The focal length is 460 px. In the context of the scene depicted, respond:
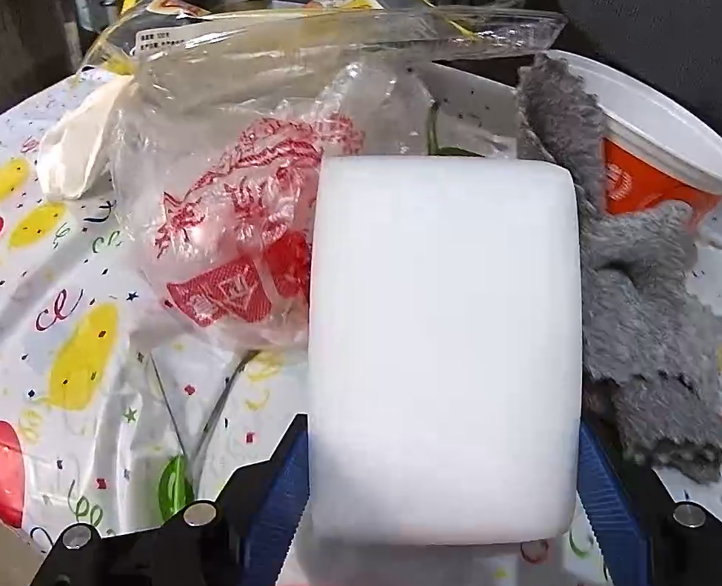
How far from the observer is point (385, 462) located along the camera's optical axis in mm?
103

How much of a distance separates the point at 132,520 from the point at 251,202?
0.12 metres

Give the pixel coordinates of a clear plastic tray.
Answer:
(326, 41)

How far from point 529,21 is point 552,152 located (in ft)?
0.30

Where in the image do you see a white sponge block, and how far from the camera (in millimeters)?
[446, 342], 106 millimeters

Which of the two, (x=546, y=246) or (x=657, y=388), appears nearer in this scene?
(x=546, y=246)

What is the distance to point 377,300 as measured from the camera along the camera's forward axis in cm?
11.0

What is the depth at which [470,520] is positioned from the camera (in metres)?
0.10

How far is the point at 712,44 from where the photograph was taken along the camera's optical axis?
199 millimetres

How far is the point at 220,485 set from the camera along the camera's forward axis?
137 mm

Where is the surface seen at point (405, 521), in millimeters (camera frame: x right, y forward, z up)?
(9, 101, -55)

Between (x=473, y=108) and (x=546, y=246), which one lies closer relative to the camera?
(x=546, y=246)

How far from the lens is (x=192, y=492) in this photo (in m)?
0.14

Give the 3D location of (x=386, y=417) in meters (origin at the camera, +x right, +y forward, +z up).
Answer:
(0.005, 0.105, -0.029)

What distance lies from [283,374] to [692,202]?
0.20 m

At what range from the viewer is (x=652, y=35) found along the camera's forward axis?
0.22 metres

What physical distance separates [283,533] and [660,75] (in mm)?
330

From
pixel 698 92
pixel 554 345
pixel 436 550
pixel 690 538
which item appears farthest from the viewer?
pixel 698 92

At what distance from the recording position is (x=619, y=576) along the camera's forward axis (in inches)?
2.45
